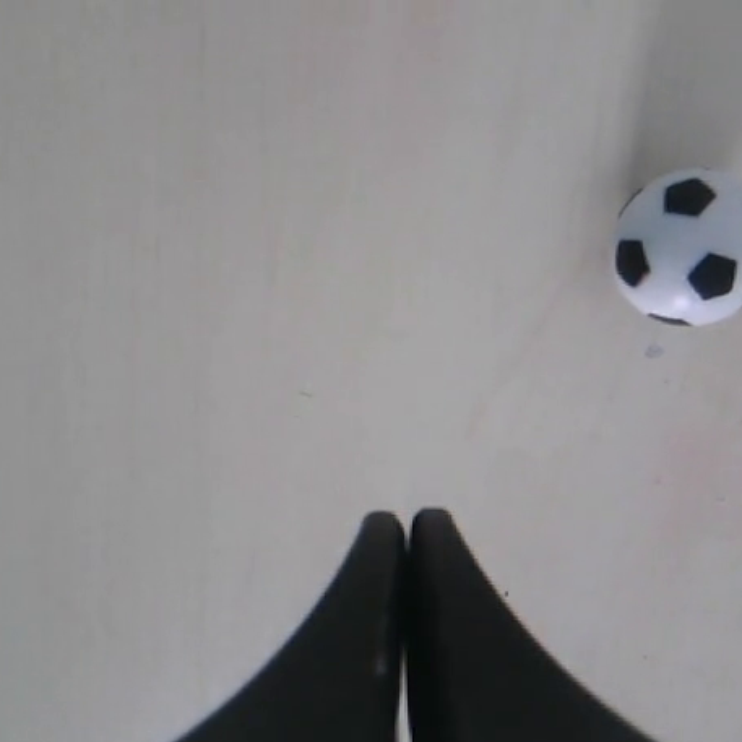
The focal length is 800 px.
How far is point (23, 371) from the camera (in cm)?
19.5
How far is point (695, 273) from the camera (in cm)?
17.0
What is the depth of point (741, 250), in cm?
16.8
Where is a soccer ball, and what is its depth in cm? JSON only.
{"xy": [692, 250], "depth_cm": 16.9}
